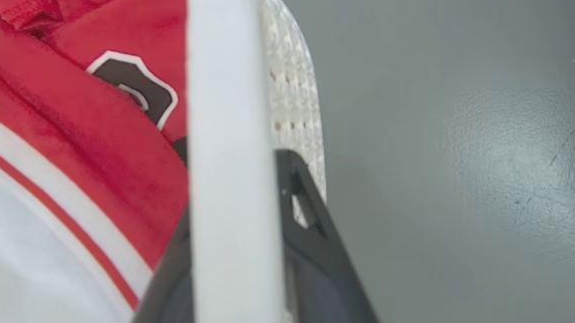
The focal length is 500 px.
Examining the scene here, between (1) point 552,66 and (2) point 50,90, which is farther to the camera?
(1) point 552,66

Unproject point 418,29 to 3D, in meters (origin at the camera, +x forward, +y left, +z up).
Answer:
(0.348, -0.091, 0.092)

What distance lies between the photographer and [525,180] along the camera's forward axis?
33.2cm

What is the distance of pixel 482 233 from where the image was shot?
33.6 cm

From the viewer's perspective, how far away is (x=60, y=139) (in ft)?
0.540

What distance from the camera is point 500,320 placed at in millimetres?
330

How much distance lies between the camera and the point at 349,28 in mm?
354

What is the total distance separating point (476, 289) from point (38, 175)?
28.0 cm

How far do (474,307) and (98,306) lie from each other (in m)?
0.258

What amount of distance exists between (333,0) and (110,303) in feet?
0.905

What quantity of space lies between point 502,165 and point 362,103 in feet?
0.319

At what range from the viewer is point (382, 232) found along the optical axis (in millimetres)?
353

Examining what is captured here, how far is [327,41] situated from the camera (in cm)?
35.5

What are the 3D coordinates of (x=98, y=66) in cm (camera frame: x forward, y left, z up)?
(17.0, 6.8, 3.4)

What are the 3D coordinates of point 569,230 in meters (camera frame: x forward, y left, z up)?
(0.324, -0.172, -0.042)

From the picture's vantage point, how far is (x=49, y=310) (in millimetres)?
157

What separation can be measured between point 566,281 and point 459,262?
0.201 ft

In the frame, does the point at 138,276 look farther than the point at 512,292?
No

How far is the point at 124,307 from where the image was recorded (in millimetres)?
149

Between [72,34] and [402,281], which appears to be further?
[402,281]

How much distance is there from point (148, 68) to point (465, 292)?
0.853 feet
